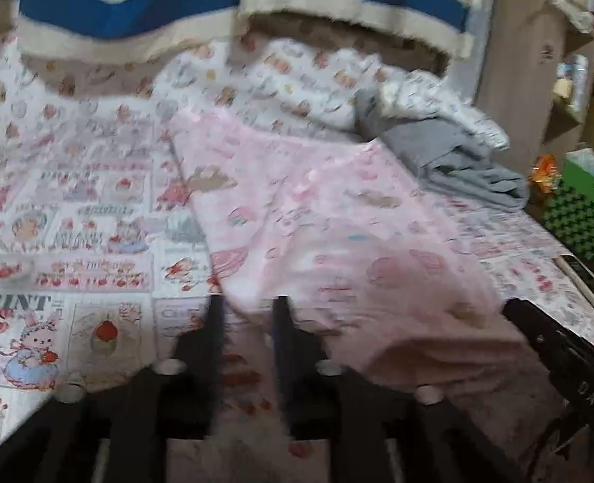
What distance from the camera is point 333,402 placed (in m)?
0.07

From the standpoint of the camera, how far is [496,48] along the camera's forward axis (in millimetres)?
547

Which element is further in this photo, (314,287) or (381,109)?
(381,109)

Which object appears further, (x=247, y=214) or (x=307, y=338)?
(x=247, y=214)

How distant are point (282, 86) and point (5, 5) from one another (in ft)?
1.62

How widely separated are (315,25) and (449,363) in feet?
2.06

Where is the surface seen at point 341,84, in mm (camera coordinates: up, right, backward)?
(274, 87, -527)

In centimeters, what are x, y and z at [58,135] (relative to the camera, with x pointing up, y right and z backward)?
(13.2, -29.7, -31.4)

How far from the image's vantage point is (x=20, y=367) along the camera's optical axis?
3.87 inches

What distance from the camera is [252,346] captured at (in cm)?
15.2

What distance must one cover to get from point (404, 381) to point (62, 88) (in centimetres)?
54.3

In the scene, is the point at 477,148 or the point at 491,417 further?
the point at 477,148

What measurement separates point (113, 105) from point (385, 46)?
0.58 metres

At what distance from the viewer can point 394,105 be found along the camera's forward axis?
0.42m

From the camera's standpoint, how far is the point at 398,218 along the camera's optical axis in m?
0.28

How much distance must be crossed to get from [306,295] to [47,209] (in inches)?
7.80

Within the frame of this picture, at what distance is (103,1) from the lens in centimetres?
26.2

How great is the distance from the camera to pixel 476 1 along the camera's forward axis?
1.474 ft

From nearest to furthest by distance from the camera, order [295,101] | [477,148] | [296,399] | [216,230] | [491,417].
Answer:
[296,399] < [491,417] < [216,230] < [477,148] < [295,101]

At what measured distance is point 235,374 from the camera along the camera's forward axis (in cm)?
13.8

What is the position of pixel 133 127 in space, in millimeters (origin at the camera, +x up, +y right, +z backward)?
(152, -216, -378)

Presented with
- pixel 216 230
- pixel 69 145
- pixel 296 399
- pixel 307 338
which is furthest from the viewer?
pixel 69 145

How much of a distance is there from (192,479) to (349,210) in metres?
0.23
